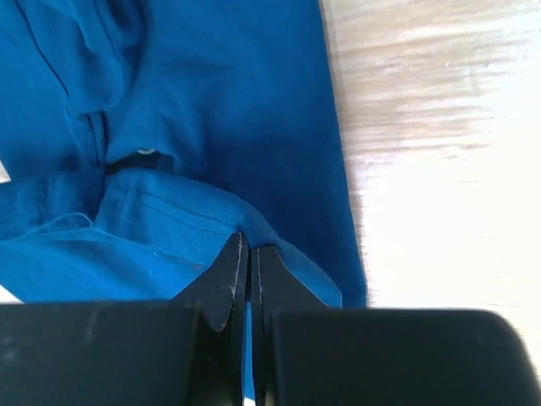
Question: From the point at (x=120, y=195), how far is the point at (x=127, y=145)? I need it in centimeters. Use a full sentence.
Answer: A string stretched from the point at (x=120, y=195) to the point at (x=127, y=145) would measure 3cm.

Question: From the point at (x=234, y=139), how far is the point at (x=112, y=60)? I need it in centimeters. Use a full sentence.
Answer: A string stretched from the point at (x=234, y=139) to the point at (x=112, y=60) would measure 7cm.

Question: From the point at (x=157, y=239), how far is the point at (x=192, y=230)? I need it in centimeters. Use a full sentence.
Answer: A string stretched from the point at (x=157, y=239) to the point at (x=192, y=230) would measure 3cm.

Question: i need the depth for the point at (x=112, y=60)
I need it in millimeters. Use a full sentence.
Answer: The point at (x=112, y=60) is at a depth of 187mm.

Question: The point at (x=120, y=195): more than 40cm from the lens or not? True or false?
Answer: False

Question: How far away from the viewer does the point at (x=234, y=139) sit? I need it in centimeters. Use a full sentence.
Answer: From the lens, the point at (x=234, y=139) is about 20cm away.

